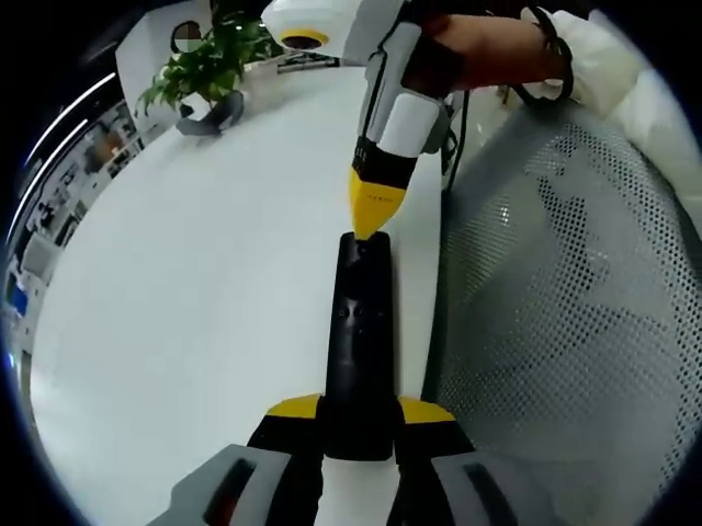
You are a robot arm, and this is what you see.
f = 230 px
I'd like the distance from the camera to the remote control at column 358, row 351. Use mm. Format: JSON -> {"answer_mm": 115}
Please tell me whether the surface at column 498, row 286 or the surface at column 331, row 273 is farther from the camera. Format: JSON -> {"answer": "surface at column 331, row 273"}
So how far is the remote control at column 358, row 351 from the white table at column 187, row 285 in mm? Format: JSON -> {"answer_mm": 173}
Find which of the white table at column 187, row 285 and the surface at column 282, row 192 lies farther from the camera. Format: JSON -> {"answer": "surface at column 282, row 192"}
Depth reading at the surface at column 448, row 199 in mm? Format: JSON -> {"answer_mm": 205}
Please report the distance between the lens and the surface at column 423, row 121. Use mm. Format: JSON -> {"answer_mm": 86}
